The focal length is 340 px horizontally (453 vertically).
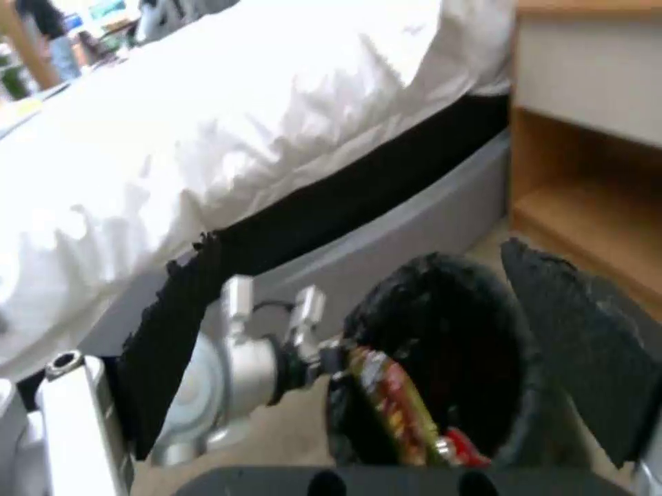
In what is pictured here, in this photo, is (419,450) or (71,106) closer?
(419,450)

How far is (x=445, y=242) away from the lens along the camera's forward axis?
88.3 centimetres

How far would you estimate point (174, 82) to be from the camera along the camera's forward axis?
2.030 ft

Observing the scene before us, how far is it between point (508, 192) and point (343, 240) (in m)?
0.499

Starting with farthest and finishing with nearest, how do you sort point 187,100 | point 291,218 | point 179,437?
point 291,218 > point 187,100 > point 179,437

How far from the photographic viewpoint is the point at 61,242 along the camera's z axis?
1.899 ft

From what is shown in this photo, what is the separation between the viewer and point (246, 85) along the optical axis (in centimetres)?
62.3

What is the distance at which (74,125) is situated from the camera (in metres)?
0.616

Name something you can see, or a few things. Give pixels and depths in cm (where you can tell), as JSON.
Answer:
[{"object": "bin", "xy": [441, 331]}, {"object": "bed", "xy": [241, 125], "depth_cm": 62.2}, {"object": "wrapper", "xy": [393, 407], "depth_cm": 40.4}]

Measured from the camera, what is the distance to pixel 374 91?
681 mm

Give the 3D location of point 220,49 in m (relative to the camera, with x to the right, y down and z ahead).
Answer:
(-0.215, -0.285, 0.645)

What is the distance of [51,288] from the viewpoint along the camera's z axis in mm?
594

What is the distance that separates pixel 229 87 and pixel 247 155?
96 mm

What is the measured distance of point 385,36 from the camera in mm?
633

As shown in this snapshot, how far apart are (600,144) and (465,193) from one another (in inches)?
16.70

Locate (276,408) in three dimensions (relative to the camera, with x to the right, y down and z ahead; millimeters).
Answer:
(-135, 287, 807)

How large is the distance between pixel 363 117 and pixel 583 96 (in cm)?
41.7

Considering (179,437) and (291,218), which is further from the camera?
(291,218)
